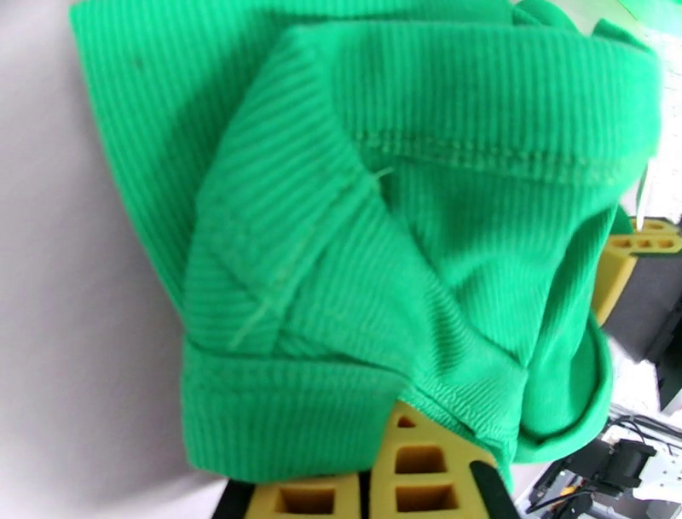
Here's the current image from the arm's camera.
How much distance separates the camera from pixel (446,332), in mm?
79 millimetres

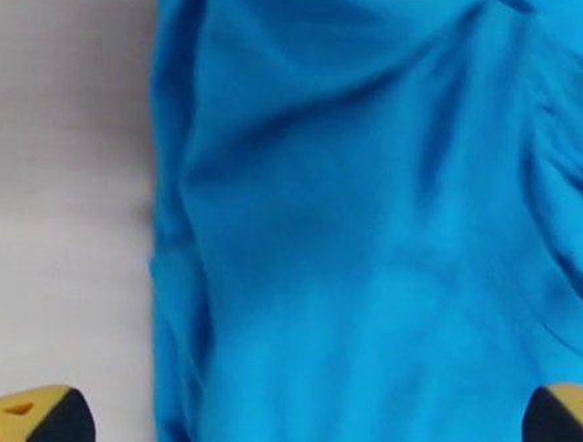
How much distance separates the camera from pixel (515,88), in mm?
162 millimetres

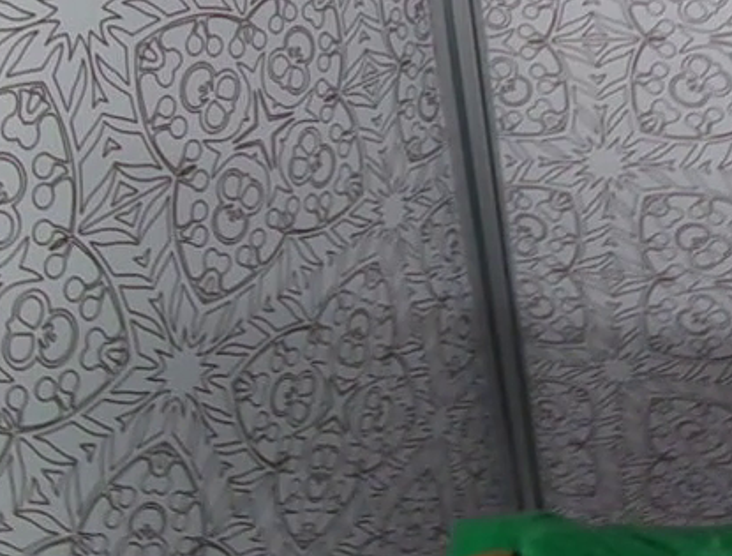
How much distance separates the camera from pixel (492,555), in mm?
87 millimetres

